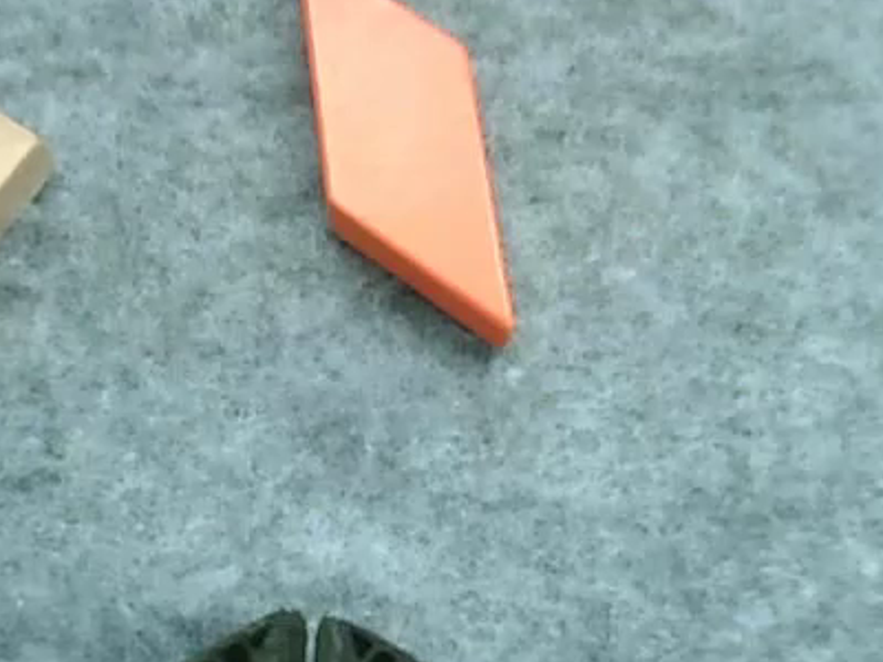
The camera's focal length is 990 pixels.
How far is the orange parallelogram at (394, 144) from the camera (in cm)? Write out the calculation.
Actual size ≈ 2.5 cm
Edges: (323, 157), (482, 130)
Size in the image = sqrt((482 - 323)^2 + (157 - 130)^2) = 161 px
Depth = focal length * actual size / size in the image = 990 * 2.5 / 161 = 15.4 cm
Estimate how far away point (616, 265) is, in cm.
15.8
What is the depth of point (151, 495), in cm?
15.0
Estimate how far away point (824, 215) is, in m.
0.159
